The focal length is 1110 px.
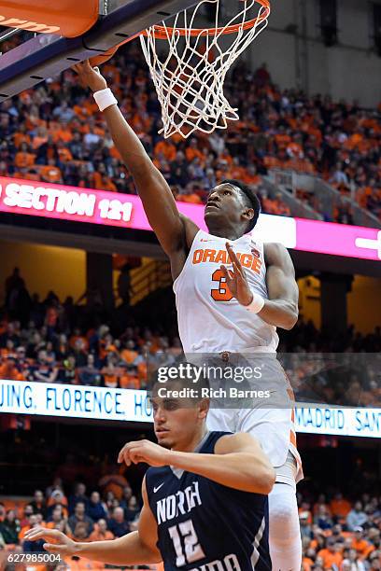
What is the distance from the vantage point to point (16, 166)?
632 inches

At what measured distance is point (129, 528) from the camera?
46.4 feet

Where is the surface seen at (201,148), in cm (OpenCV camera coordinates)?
(19, -238, 1928)

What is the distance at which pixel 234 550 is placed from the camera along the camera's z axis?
352cm

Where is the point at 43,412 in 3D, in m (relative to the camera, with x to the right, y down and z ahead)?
(-1.96, 1.70, 14.77)

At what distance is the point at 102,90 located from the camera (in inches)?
189

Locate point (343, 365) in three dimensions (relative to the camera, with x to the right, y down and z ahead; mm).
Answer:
(1906, 997, 13859)

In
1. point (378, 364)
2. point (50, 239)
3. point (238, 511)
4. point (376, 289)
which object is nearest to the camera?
point (238, 511)

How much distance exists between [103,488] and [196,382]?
1314 cm

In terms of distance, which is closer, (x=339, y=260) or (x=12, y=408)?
(x=12, y=408)

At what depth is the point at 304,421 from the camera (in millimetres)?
15977

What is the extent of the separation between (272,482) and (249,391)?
1.23 m

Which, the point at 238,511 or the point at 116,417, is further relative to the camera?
the point at 116,417

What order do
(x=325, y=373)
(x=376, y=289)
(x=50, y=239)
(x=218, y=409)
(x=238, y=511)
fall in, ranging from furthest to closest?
(x=376, y=289) > (x=50, y=239) > (x=325, y=373) > (x=218, y=409) > (x=238, y=511)

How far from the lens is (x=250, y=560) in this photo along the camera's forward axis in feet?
11.7

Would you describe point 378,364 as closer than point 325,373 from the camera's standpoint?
No

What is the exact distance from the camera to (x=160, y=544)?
12.0ft

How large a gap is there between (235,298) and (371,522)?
13331 mm

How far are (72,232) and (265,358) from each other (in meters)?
12.9

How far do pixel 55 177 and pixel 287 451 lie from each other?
12.2m

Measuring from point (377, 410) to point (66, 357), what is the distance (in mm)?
4709

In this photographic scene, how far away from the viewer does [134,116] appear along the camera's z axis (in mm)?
19078

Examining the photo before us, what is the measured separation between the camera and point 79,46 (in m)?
4.62
